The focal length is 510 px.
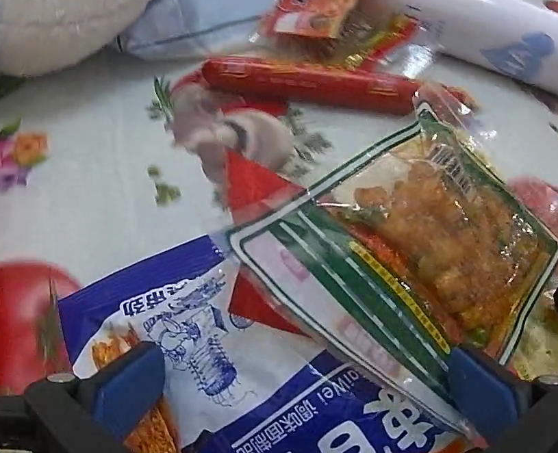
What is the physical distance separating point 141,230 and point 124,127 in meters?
0.073

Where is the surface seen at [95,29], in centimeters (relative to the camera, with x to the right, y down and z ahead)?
(-9.7, -10.3, 24.2)

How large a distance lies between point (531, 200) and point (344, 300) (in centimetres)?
15.7

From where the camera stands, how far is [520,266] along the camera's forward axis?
185mm

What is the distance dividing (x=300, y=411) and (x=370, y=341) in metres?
0.029

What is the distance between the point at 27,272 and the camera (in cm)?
18.9

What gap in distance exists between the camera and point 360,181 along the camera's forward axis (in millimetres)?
181

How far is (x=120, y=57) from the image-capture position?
299 millimetres

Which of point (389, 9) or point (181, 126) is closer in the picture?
point (181, 126)

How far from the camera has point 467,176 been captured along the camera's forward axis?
197 millimetres

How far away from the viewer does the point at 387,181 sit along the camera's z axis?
0.185 m

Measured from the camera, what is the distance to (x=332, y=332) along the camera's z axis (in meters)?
0.146

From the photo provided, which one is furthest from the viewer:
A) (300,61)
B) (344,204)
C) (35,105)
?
(300,61)

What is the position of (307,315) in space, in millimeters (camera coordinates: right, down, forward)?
(8, 26, 148)

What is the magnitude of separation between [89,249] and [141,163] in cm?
5.6

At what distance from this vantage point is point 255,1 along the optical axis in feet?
1.039

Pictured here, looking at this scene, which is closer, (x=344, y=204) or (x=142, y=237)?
(x=344, y=204)
